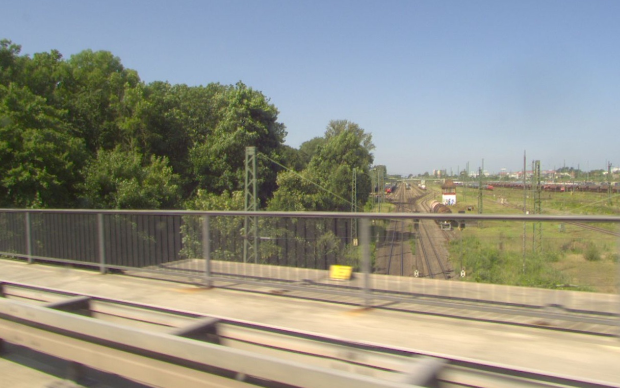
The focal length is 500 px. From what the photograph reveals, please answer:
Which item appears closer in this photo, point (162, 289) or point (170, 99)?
point (162, 289)

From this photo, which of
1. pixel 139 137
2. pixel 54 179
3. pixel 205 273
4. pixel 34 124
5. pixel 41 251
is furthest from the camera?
pixel 139 137

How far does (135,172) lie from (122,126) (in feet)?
37.8

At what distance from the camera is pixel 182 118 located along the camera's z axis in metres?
63.0

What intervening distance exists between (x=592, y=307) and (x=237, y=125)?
41.7 meters

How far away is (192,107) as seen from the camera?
235 feet

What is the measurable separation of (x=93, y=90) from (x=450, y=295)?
41030mm

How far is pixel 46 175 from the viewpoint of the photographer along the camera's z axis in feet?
103

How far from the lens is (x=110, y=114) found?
58.2m

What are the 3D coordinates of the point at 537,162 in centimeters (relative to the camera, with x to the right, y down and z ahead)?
(2641, -351, 5781)

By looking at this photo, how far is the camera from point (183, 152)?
64.9 meters

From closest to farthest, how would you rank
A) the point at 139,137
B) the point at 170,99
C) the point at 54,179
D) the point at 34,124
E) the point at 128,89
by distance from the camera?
the point at 54,179 → the point at 34,124 → the point at 128,89 → the point at 139,137 → the point at 170,99

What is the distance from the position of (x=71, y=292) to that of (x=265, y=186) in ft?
200

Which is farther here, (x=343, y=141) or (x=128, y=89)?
(x=343, y=141)

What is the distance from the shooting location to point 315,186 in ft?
146

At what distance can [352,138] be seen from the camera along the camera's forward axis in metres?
75.1

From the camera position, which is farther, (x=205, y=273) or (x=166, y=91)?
(x=166, y=91)

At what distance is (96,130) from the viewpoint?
52.8 meters

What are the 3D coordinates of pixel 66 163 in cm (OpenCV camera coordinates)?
(-1667, -200, 3440)

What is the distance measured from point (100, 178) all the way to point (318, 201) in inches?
695

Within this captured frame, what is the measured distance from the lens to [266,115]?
63.6m

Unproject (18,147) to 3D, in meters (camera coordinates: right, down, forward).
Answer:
(-18.62, -2.86, 32.12)

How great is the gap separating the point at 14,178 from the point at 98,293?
91.6ft
